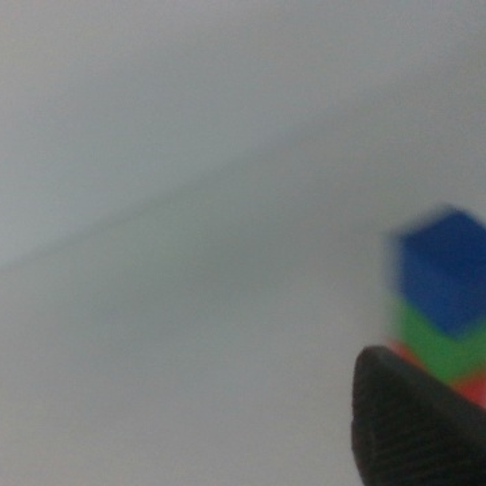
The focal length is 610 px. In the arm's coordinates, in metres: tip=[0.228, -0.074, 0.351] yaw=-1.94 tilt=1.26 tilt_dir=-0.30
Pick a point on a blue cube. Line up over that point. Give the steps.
Blue cube: at (455, 255)
Where the gripper would land: below the image
Gap right in the image: about 0.136 m
Gap up in the image: about 0.190 m
Image right, in the arm's axes = (cos(yaw), sin(yaw)) = (cos(-1.94), sin(-1.94)) = (-0.361, -0.933)
Image up, in the arm's axes = (-sin(yaw), cos(yaw)) = (0.933, -0.361)
Move = gap right * image right + gap up * image up = 0.136 * (-0.361, -0.933) + 0.190 * (0.933, -0.361) = (0.128, -0.195) m
Target = tip + move = (0.228, -0.074) + (0.128, -0.195) = (0.356, -0.269) m
Distance to move = sqrt(0.128^2 + (-0.195)^2) = 0.233 m
Already lined up (within 0.02 m)? 0.233 >= 0.02, so no
